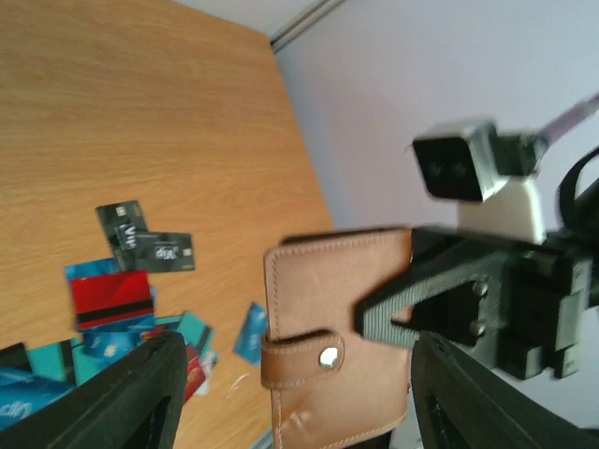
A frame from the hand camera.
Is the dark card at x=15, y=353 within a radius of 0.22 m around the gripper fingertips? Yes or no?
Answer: No.
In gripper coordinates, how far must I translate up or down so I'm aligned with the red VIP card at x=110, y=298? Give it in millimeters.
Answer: 184 down
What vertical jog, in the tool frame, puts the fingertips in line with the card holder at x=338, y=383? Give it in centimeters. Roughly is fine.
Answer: 7 down
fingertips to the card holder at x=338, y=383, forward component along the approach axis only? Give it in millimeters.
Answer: 50
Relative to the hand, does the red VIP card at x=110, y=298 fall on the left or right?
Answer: left
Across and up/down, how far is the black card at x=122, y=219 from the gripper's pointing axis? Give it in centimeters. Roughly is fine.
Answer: 22 left and 12 down
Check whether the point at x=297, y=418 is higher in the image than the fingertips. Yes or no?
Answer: No.
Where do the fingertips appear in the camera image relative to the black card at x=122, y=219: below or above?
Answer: Below.
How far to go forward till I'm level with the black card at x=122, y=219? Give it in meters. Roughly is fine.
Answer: 0.33
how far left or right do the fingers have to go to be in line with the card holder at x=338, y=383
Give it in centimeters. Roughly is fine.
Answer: 2 right
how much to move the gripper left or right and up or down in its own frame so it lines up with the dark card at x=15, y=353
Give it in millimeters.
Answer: 263 left and 183 down
